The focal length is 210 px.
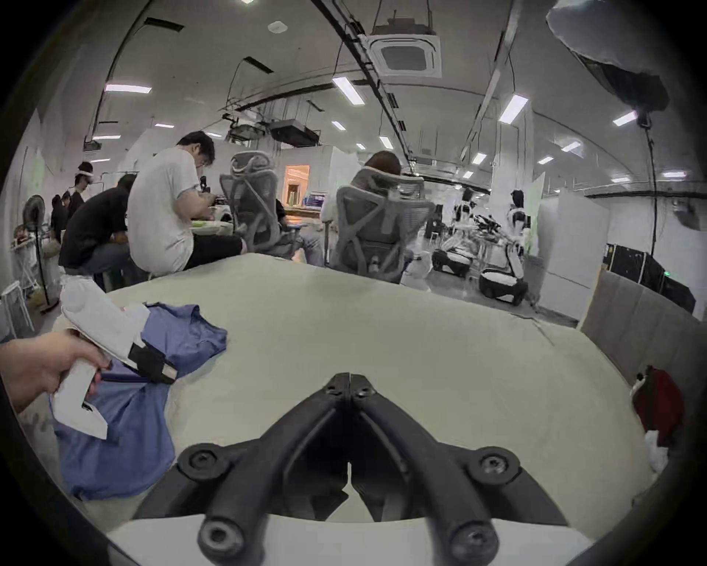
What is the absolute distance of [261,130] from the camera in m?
5.381

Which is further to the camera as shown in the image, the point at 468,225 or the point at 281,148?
the point at 281,148

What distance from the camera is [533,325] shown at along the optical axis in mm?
692

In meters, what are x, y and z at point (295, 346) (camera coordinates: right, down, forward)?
(-0.133, 0.145, 0.455)

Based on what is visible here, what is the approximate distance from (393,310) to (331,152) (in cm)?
692.6

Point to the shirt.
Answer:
[123, 439]

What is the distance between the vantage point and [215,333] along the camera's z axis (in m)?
0.413

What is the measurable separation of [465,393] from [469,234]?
352.9 centimetres

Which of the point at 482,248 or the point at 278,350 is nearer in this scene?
the point at 278,350

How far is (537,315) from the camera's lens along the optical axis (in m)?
2.066

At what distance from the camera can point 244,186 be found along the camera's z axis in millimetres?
1192

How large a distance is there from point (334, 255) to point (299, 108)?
737.9cm

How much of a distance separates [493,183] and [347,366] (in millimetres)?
6142

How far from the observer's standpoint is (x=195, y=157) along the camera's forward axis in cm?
78.8

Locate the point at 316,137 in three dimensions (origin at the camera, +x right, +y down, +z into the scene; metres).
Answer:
(-1.263, -4.913, 5.930)

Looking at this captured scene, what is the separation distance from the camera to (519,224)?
2059 mm

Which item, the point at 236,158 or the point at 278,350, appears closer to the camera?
the point at 278,350

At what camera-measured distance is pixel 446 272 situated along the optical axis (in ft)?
11.129
